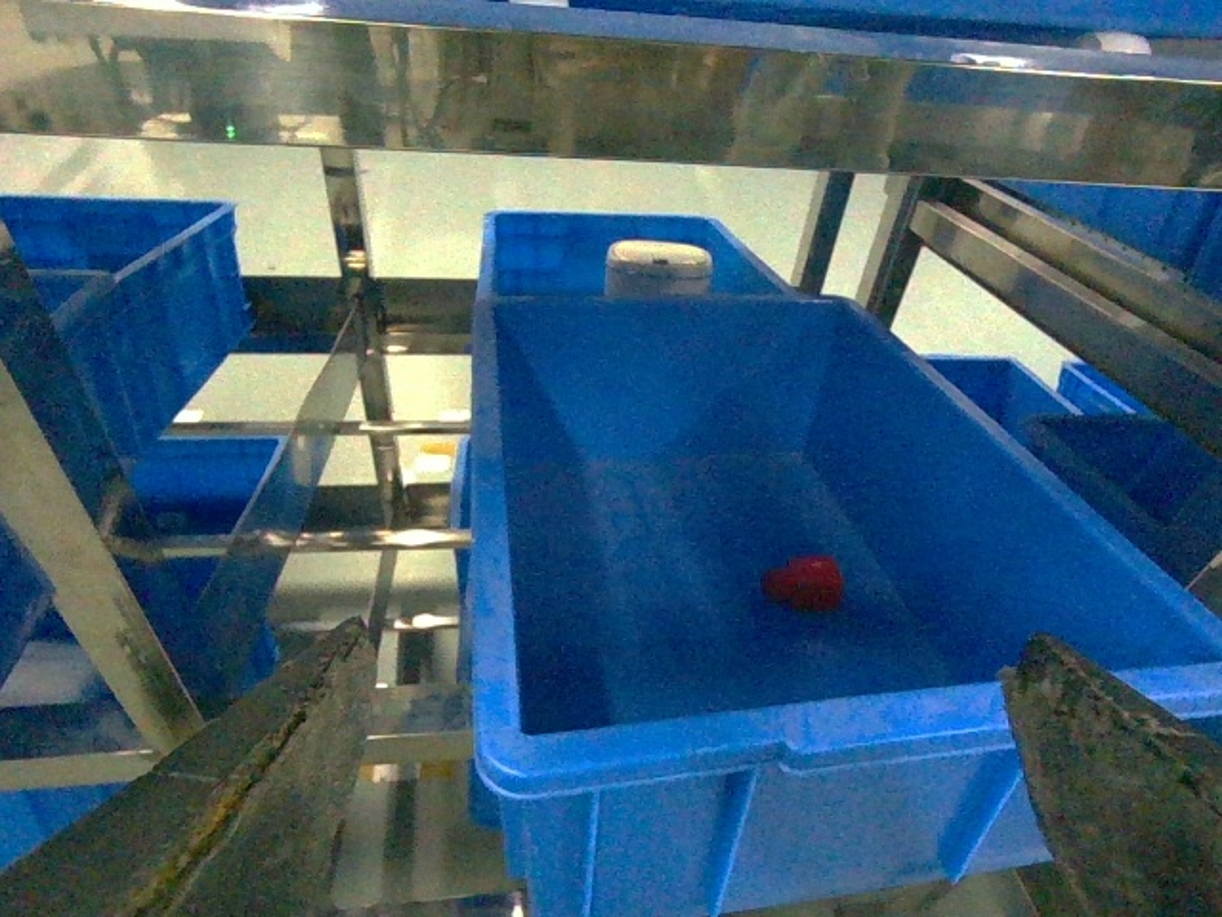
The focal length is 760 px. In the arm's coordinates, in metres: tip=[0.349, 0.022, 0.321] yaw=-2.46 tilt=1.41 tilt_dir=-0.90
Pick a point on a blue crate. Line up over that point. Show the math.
Blue crate: at (631, 767)
Spot straight below the gripper: below the image
Offset right in the image ~ 0.006 m
Offset up in the image ~ 0.084 m
Image right, in the arm's axes = (cos(yaw), sin(yaw)) = (cos(-2.46), sin(-2.46)) = (-0.777, -0.630)
Image up, in the arm's axes = (-sin(yaw), cos(yaw)) = (0.630, -0.777)
Move = offset right * image right + offset up * image up = 0.006 * (-0.777, -0.630) + 0.084 * (0.630, -0.777) = (0.048, -0.069) m
New position = tip + move = (0.349, 0.022) + (0.048, -0.069) = (0.397, -0.047) m
Distance to move = sqrt(0.048**2 + (-0.069)**2) = 0.084 m
Lined up before moving (within 0.02 m)? 0.084 >= 0.02, so no
